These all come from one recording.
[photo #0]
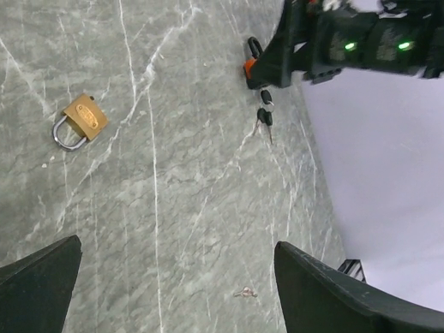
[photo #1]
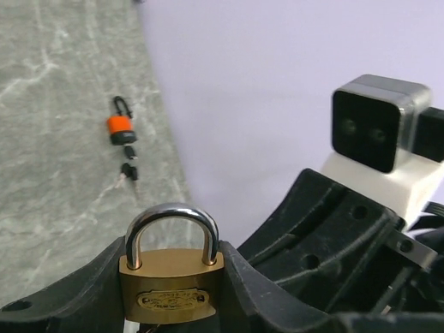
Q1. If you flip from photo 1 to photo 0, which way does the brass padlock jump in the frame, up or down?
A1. up

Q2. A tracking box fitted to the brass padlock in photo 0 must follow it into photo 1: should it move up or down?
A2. down

